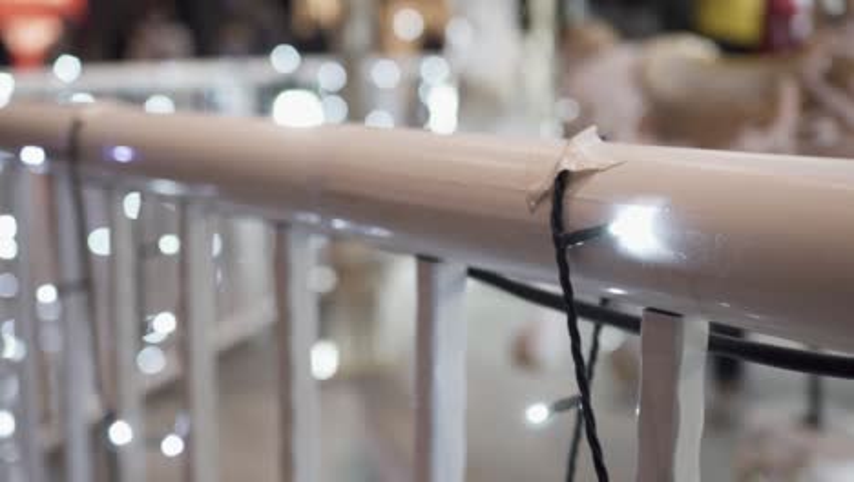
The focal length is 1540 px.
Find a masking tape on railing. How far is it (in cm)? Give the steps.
Pixel: (572, 163)
Edge pixels: (528, 201), (601, 141)
Size in pixels = sqrt((601 - 528)**2 + (201 - 141)**2) = 94 px
Physical size ~ 3.2 cm
Depth = focal length * physical size / size in pixels = 1540 * 3.2 / 94 = 52.4 cm
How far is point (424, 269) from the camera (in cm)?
61.1
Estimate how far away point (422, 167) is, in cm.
57.3
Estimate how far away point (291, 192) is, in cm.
64.2
